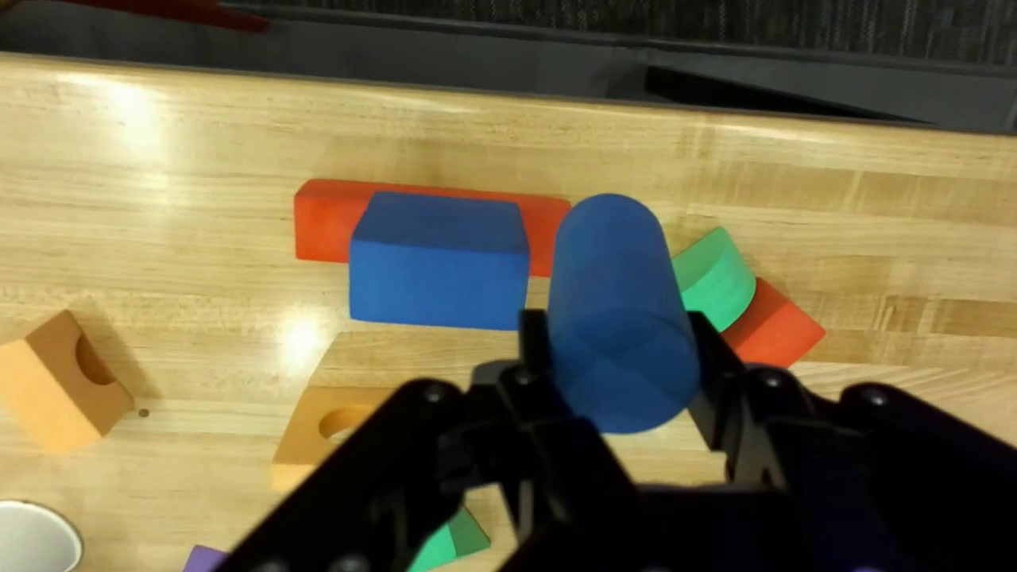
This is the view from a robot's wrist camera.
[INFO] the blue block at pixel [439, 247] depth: 0.237 meters.
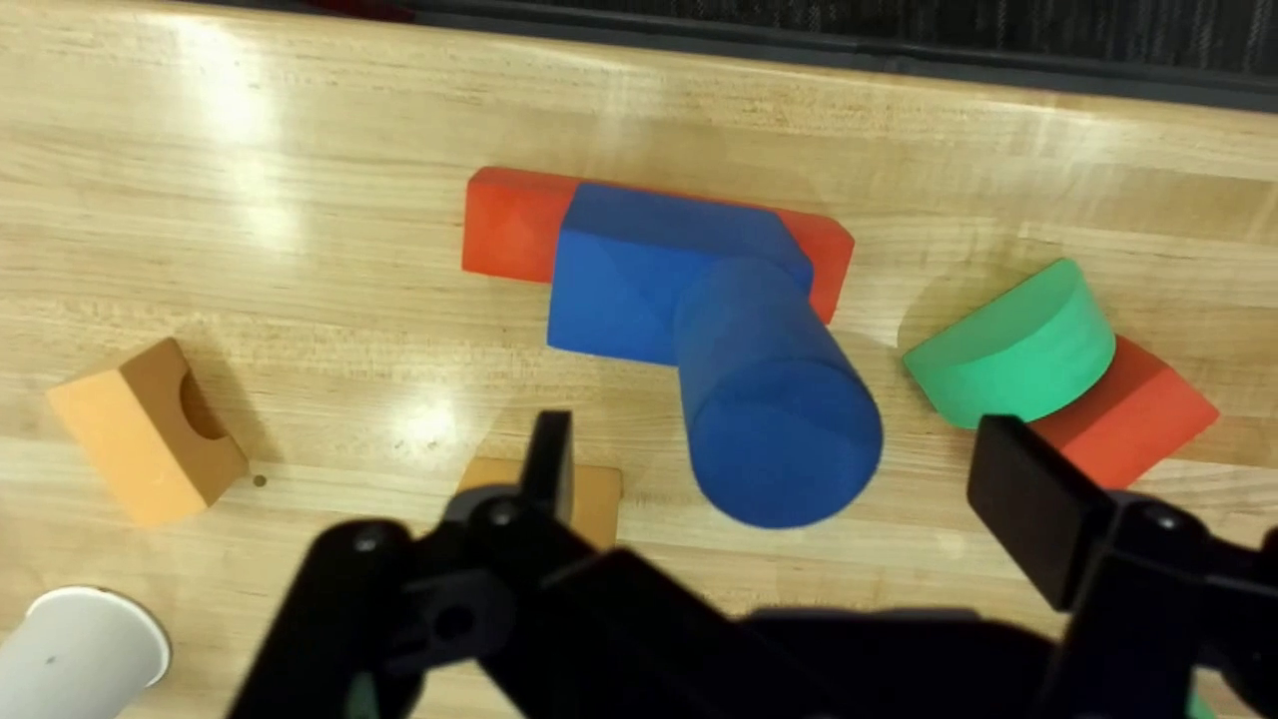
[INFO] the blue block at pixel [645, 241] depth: 0.208 meters.
